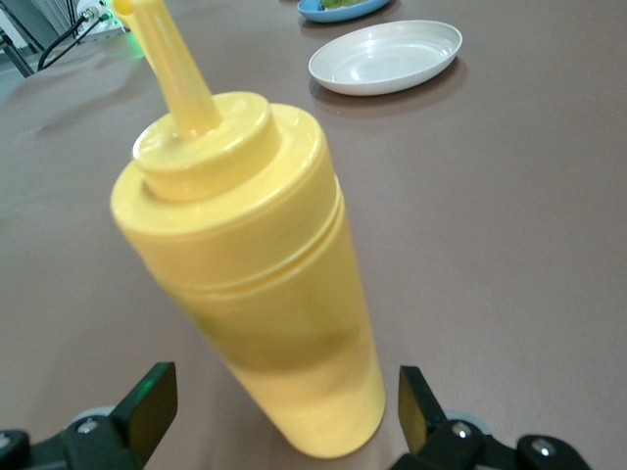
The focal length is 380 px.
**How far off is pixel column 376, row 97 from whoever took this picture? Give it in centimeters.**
Maybe 45.4cm.

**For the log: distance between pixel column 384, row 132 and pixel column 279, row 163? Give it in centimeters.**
Estimated: 32.4cm.

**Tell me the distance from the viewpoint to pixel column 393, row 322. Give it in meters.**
Depth: 0.239m.

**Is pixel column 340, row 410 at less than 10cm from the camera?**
nope

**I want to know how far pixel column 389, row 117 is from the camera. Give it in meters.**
It's 0.414m away.

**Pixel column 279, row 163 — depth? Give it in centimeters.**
It's about 9.4cm away.

